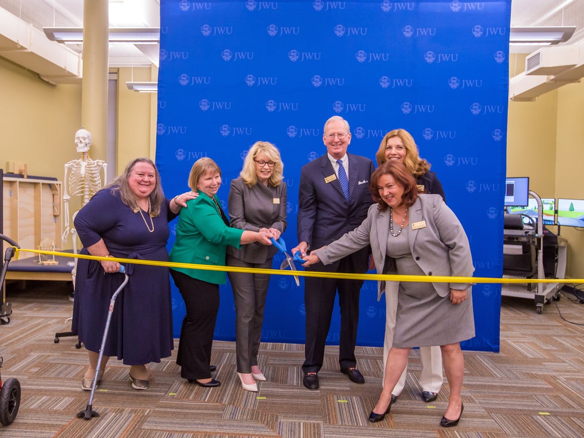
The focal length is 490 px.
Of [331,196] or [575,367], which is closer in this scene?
[331,196]

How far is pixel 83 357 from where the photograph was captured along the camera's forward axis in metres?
3.73

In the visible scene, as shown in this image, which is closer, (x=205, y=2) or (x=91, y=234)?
(x=91, y=234)

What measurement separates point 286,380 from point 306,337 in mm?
372

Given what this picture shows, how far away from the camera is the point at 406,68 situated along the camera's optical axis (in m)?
4.10

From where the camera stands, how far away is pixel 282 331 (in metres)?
4.26

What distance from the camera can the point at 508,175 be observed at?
820 cm

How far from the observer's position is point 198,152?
415 cm

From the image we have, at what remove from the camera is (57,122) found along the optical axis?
328 inches

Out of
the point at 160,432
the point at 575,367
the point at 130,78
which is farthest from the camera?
the point at 130,78

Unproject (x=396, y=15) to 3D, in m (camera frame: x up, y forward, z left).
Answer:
(1.68, 4.08, -0.85)

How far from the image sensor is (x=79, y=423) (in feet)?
8.49

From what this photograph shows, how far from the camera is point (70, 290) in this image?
21.1 ft

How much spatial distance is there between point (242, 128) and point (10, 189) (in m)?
4.23

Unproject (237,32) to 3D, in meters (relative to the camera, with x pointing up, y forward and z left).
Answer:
(1.57, 4.10, 0.46)

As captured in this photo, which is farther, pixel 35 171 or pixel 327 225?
pixel 35 171

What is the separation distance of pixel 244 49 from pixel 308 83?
612mm

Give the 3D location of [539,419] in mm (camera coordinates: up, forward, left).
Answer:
(-1154, 2903, -1424)

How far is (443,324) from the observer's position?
2.62 meters

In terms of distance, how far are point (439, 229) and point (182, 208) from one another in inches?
60.0

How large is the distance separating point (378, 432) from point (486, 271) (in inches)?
80.6

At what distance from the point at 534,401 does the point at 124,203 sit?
2.84 metres

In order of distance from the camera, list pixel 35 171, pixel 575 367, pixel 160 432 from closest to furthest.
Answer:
pixel 160 432 < pixel 575 367 < pixel 35 171
